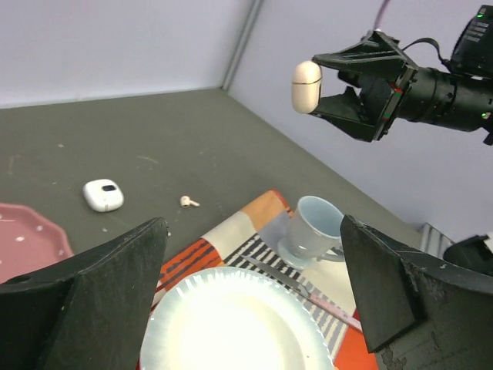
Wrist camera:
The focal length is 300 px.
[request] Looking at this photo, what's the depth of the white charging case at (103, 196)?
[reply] about 16 inches
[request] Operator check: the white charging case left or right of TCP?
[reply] left
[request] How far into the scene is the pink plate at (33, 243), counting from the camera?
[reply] about 13 inches
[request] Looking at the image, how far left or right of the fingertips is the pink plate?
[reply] left by 10 inches
